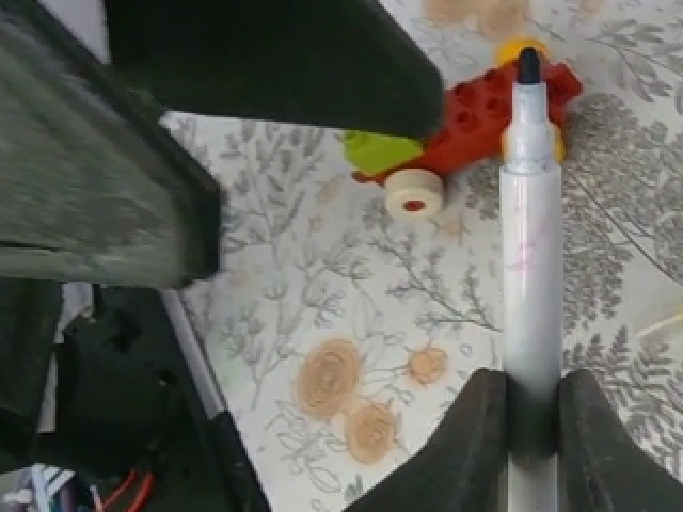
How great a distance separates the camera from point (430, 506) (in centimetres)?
9.0

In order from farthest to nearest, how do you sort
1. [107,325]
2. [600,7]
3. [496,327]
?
[107,325] → [600,7] → [496,327]

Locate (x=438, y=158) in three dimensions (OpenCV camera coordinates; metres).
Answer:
(0.046, -0.045, 0.432)

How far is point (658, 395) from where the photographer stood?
33.7cm

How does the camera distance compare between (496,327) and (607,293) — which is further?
(496,327)

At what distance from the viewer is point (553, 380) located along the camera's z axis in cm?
14.0

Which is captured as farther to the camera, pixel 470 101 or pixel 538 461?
pixel 470 101

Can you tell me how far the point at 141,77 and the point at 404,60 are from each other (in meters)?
0.056

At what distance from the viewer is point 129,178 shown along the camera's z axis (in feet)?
0.371

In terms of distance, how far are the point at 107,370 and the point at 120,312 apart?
0.084 metres

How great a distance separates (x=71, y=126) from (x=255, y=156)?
44.3 centimetres

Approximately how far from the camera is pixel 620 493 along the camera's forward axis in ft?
0.292

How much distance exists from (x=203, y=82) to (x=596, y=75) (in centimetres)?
27.4

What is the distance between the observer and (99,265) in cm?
11.9

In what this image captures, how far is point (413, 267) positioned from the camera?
0.442 metres

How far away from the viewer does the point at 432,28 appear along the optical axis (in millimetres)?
506

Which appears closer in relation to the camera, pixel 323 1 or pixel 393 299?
pixel 323 1

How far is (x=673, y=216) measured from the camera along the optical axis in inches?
14.33

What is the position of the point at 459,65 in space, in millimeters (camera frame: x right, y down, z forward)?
(63, -99, 480)

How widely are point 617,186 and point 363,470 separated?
16.7 centimetres

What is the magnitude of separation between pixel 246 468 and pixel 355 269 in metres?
0.108

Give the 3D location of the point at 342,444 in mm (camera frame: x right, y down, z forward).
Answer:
(2, 86, 427)

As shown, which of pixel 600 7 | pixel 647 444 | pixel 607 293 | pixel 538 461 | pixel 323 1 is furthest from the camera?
pixel 600 7
